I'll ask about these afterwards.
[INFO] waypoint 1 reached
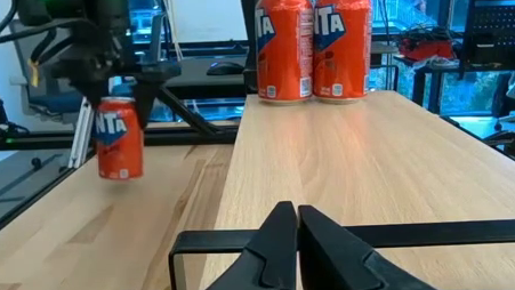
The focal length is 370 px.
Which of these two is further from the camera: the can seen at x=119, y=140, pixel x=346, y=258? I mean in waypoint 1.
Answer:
can seen at x=119, y=140
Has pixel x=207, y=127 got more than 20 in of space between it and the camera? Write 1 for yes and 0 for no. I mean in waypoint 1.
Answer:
1
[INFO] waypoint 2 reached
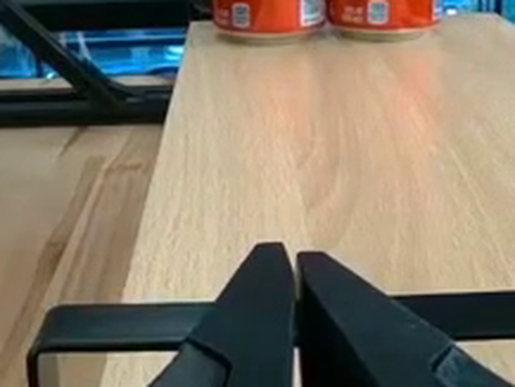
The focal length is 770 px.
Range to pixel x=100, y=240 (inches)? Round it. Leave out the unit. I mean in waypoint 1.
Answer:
17
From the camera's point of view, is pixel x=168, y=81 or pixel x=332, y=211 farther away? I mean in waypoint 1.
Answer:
pixel x=168, y=81
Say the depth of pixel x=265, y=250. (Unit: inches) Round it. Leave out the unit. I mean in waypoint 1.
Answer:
3
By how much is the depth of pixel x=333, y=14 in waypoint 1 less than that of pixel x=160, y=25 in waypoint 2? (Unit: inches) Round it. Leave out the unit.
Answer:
30
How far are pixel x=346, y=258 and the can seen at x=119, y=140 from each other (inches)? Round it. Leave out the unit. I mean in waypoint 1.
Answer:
20
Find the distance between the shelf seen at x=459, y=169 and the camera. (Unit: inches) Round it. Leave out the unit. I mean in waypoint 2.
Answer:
10
